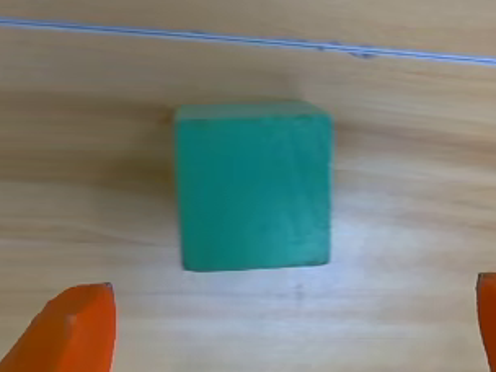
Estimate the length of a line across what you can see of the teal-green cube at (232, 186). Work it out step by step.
Physical size ≈ 3.9 cm
Edges: (176, 189), (331, 183)
Apparent size = √((331 − 176)² + (189 − 183)²) = 155 px
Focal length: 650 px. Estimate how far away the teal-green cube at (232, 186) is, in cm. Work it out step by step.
Distance from the camera = focal length × physical size / apparent size = 650 × 3.9 / 155 = 16.4 cm
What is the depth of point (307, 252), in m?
0.171
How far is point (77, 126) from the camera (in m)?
0.193
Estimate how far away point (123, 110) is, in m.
0.193
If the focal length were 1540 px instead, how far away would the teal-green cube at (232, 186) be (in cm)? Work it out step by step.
Distance from the camera = focal length × physical size / apparent size = 1540 × 3.9 / 155 = 38.7 cm
